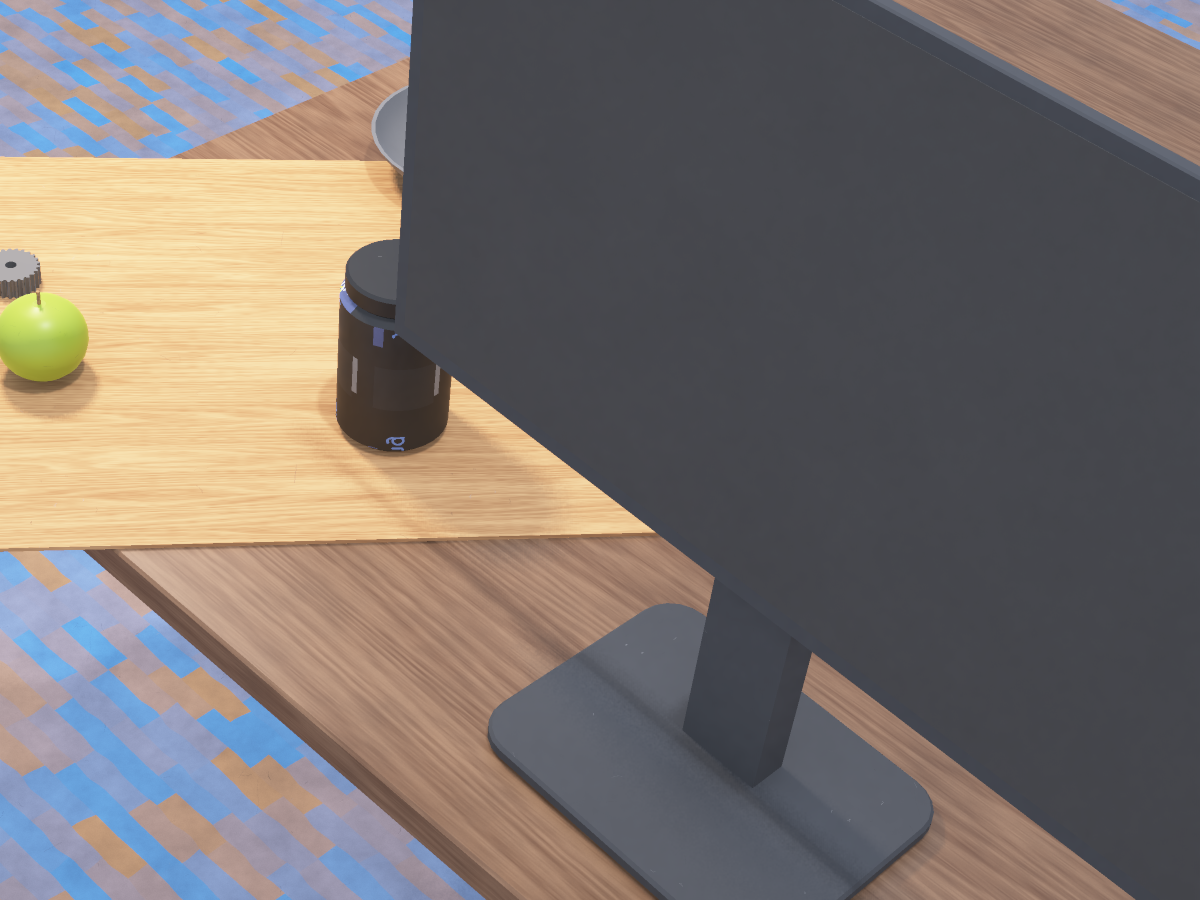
Now determine: the point at 1115,893 or the gear at 18,273, which is farther from the camera? Reply in plain English. Depth comparison of the point at 1115,893 and the gear at 18,273: the farther is the gear at 18,273.
i need the depth for the jar at 381,363
Reply in plain English. The distance from the camera to the jar at 381,363 is 124.9cm.
Looking at this photo, what's the depth of the point at 891,296? Reply in plain English. The camera sees the point at 891,296 at a depth of 86.9cm.
